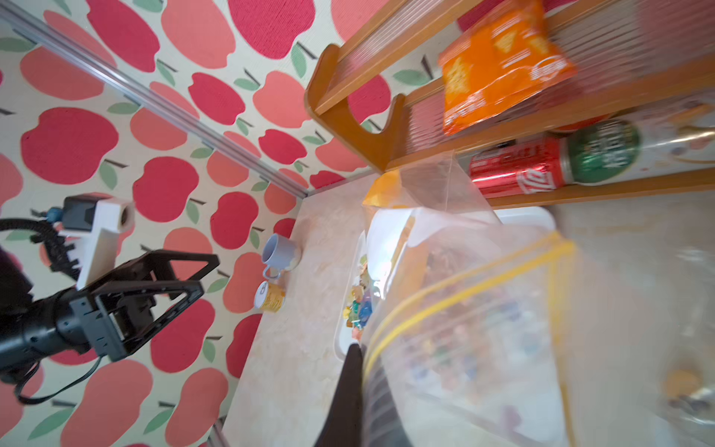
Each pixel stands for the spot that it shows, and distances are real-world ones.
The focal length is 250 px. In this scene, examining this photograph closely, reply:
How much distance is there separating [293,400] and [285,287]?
0.30m

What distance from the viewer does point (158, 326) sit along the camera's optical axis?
0.782 feet

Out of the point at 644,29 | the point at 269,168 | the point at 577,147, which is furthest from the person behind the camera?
the point at 269,168

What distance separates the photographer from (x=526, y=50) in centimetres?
24.9

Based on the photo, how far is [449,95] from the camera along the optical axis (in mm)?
316

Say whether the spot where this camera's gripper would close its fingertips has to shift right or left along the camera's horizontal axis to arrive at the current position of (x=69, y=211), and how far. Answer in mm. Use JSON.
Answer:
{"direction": "left", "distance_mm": 255}

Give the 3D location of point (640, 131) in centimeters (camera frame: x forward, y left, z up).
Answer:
(24.6, -27.8, 7.7)

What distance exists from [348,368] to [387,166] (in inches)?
13.15

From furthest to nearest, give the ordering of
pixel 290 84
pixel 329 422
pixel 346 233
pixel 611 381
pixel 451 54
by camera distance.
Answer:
pixel 346 233, pixel 290 84, pixel 451 54, pixel 611 381, pixel 329 422

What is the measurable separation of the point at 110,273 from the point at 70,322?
0.167ft

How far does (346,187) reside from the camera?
77.6cm

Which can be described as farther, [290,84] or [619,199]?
[290,84]

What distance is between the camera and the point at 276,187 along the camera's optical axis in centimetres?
95.8

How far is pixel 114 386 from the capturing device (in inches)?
24.63

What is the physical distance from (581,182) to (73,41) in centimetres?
109.1

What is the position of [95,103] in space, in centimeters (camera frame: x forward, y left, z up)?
(64.1, 67.7, 26.8)

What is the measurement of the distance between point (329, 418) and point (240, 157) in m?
0.92

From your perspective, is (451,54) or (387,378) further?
(451,54)

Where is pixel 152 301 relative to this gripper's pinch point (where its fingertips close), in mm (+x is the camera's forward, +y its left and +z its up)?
(148, 202, -27)

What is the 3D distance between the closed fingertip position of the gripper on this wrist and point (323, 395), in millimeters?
495

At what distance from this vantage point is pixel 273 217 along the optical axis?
940 millimetres

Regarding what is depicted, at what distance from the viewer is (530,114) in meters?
0.25

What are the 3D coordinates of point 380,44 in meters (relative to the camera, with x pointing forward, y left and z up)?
(0.250, -0.021, 0.160)

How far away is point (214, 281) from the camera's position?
0.79 meters

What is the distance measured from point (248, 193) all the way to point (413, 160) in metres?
0.70

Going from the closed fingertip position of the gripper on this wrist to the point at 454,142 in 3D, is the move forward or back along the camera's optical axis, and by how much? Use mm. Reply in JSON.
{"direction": "forward", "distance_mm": 215}
